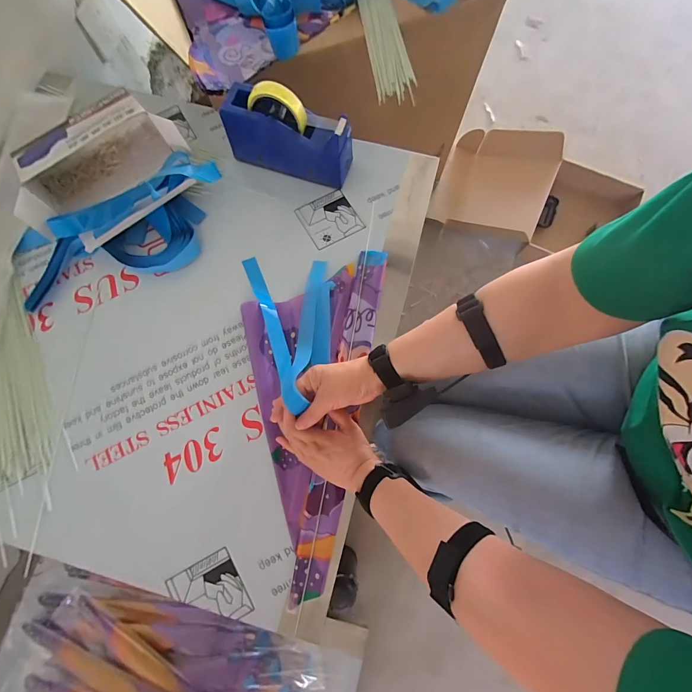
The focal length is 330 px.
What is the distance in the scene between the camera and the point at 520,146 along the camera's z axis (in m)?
1.057

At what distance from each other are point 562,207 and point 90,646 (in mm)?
1641

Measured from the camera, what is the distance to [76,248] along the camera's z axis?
1.848 feet

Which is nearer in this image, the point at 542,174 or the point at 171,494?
the point at 171,494

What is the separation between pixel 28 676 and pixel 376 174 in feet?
3.922

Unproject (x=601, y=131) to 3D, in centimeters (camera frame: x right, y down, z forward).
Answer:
(84.6, -71.0, 113.4)

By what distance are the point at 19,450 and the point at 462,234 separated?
1.127m

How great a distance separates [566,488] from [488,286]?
0.256 metres

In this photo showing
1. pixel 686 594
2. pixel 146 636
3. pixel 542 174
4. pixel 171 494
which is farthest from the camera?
pixel 542 174

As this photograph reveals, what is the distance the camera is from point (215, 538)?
1.518 feet

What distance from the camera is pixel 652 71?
1149 mm

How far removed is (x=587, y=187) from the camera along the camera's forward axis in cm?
102.6

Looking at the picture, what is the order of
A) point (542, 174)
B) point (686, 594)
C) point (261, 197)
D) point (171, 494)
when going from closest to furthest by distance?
point (686, 594)
point (171, 494)
point (261, 197)
point (542, 174)

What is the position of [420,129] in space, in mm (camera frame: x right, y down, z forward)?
(195, -565, 890)

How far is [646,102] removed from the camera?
3.700 feet

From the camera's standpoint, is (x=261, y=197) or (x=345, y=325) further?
(x=261, y=197)

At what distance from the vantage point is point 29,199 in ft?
1.622

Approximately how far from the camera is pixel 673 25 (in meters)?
1.204

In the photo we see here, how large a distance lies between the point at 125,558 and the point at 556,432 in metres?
0.605

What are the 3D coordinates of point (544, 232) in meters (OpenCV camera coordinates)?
(0.611, -0.349, 1.045)

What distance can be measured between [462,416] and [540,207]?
0.909m

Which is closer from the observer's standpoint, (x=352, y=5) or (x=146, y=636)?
(x=352, y=5)

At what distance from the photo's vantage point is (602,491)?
379mm
